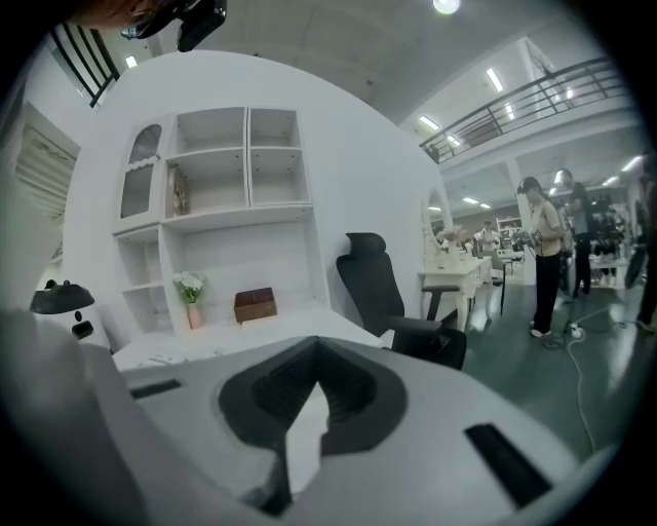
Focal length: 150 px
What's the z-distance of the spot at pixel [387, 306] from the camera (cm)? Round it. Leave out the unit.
94
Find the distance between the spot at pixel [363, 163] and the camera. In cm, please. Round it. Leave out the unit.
111
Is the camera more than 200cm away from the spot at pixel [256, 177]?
nope
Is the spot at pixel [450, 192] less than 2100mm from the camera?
nope
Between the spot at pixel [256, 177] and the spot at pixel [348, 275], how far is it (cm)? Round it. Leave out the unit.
79
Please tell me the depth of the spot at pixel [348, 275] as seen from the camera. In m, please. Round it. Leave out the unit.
0.85
